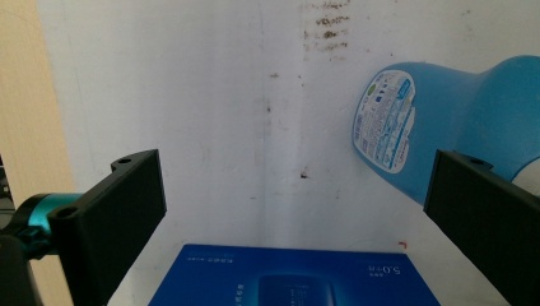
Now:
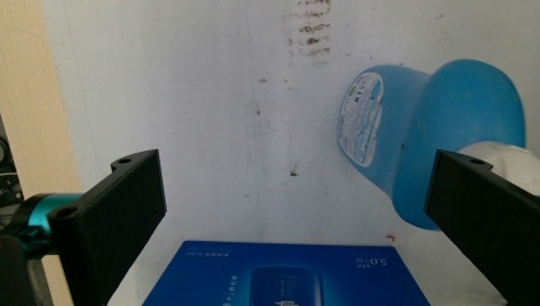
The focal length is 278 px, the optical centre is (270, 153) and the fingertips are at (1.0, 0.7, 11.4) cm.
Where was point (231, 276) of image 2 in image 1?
[236, 284]
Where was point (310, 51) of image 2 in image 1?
[326, 45]
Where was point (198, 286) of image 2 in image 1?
[201, 295]
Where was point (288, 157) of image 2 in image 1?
[299, 158]
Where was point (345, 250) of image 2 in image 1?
[356, 257]
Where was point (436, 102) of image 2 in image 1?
[496, 104]
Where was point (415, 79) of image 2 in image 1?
[459, 78]
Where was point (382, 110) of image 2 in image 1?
[416, 111]
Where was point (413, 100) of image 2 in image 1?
[461, 101]
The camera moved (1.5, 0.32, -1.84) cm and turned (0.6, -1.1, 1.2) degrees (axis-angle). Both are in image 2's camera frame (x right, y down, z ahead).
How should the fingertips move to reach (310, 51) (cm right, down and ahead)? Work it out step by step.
In image 1: (326, 45)
Lens distortion: small
Without the rotation = (326, 45) rotated by (-0.6, 1.1, -1.2) degrees = (329, 47)
Shift in x = 329 - 310 = 19 px
Pixels from centre = 329 - 270 = 59 px
Depth = (focal length · move right - pixels from centre · move ahead) / shift = (278 · 1.5 - 59 · (-1.84)) / 19 = (417 - (-108.56)) / 19 = 525.56 / 19 = 27.7 cm
Right of the camera = (x - centre x) · depth / focal length = (310 - 270) · 27.7 / 278 = 4.0 cm
Down from the camera = (y - centre y) · depth / focal length = (51 - 153) · 27.7 / 278 = -10.2 cm
Offset = (right, down, depth) - fingertips = (4.0, -10.2, 27.7) - (1.0, 0.7, 11.4) = (3.0, -10.9, 16.3) cm
Between the fingers? no
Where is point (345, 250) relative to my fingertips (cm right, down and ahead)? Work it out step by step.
In image 1: (356, 257)
Lens distortion: small
Without the rotation = (356, 257) rotated by (-0.6, 1.1, -1.2) degrees = (364, 259)
Shift in x = 364 - 345 = 19 px
Pixels from centre = 364 - 270 = 94 px
Depth = (focal length · move right - pixels from centre · move ahead) / shift = (278 · 1.5 - 94 · (-1.84)) / 19 = (417 - (-172.96)) / 19 = 589.96 / 19 = 31.1 cm
Right of the camera ≈ 8.5 cm
Down from the camera ≈ 11.0 cm
Offset = (right, down, depth) - fingertips = (8.5, 11.0, 31.1) - (1.0, 0.7, 11.4) = (7.5, 10.3, 19.7) cm
Between the fingers? no
